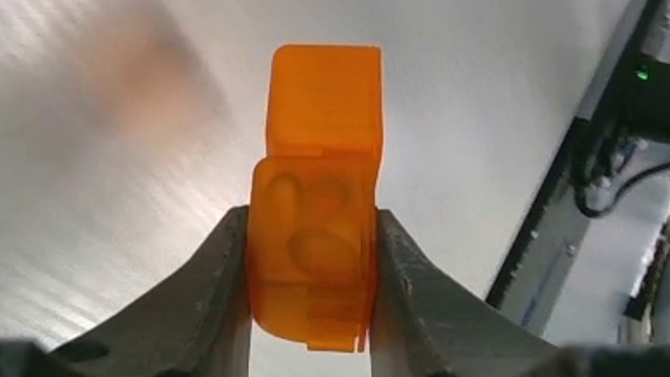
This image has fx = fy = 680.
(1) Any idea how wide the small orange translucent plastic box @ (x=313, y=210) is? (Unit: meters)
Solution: 0.023 m.
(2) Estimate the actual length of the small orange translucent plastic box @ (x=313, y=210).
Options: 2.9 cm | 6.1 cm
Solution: 6.1 cm
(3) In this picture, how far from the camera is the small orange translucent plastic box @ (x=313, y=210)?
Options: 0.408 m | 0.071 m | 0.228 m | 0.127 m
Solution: 0.127 m
